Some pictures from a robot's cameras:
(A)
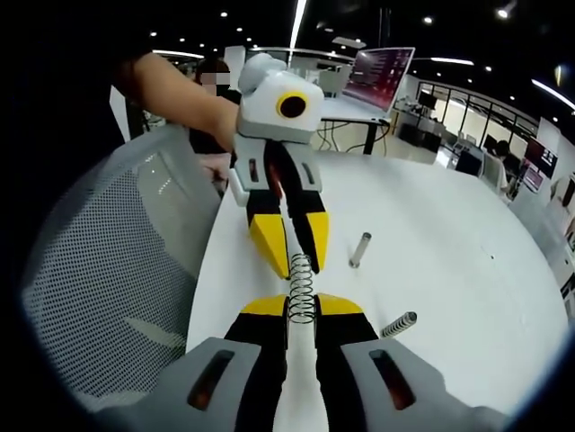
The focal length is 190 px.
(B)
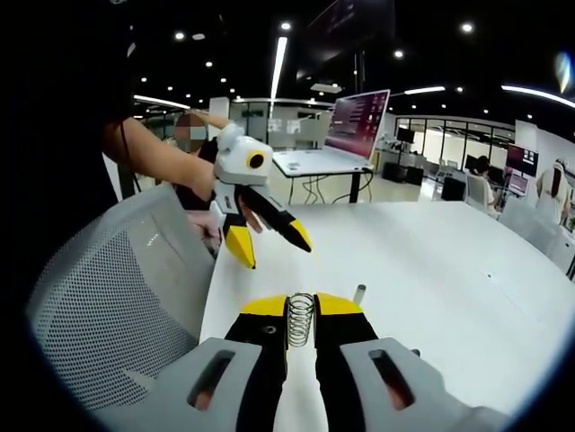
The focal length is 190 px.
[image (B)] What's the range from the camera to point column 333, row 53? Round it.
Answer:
Its depth is about 275 centimetres.
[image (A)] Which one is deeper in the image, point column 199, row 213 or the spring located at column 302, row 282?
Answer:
Point column 199, row 213 is further away.
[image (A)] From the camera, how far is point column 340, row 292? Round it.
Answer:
Point column 340, row 292 sits about 22 centimetres away.
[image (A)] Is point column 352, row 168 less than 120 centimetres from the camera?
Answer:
yes
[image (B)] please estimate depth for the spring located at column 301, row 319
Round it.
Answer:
It's roughly 11 centimetres from the lens.
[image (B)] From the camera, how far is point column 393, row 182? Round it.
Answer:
449 centimetres.
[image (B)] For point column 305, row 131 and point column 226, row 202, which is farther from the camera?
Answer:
Point column 305, row 131 is further away.
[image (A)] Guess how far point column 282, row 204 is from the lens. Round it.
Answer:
Point column 282, row 204 sits about 35 centimetres away.
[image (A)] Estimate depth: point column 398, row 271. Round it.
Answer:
Around 24 centimetres.
